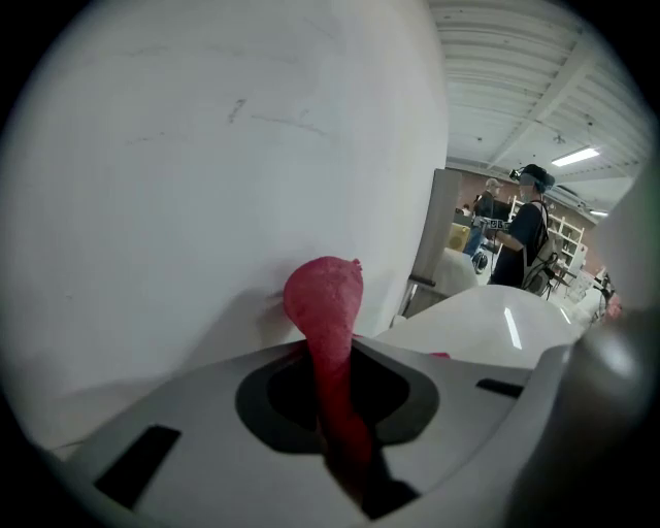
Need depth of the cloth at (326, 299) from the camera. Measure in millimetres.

91 mm.

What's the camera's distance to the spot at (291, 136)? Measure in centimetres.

8.0 cm.

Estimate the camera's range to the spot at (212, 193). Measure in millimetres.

61 mm.

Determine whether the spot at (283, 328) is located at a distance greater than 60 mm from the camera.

Yes.

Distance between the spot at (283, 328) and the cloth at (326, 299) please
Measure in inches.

2.7 in.

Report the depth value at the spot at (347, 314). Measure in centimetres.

8.9 cm.

